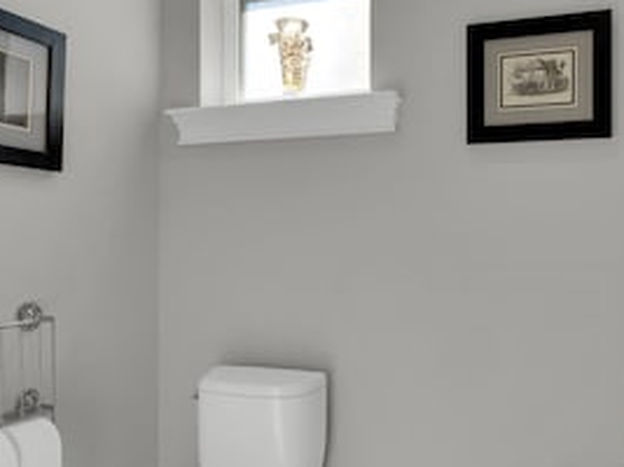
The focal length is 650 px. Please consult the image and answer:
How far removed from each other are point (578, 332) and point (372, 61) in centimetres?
99

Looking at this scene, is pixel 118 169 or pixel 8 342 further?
pixel 118 169

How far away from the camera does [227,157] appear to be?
2.19 m

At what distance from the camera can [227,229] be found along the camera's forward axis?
2194mm

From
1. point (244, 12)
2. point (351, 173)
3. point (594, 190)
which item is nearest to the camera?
point (594, 190)

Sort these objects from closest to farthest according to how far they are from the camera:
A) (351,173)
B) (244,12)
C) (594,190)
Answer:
(594,190) → (351,173) → (244,12)

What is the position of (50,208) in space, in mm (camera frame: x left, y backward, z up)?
(711, -1932, 68)

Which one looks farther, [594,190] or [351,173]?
[351,173]

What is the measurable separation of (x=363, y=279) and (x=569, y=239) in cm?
61

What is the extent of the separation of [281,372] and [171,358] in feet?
1.54

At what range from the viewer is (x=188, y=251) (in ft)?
7.41

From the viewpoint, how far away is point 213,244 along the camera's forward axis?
7.28 feet

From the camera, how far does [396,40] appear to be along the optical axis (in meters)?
1.93

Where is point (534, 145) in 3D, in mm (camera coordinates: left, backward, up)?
(-613, -1727, 240)

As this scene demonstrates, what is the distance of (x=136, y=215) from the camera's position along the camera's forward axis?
2221 mm

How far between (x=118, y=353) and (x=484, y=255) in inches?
46.3

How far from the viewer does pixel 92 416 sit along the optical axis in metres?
2.04

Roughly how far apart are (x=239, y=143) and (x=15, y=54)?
0.66 m

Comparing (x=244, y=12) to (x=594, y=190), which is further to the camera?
(x=244, y=12)

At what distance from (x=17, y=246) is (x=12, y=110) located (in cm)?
35

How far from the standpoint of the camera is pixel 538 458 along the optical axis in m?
1.71

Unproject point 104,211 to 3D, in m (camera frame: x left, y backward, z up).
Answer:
(0.62, -2.10, 0.07)

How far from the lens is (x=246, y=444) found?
6.19 ft
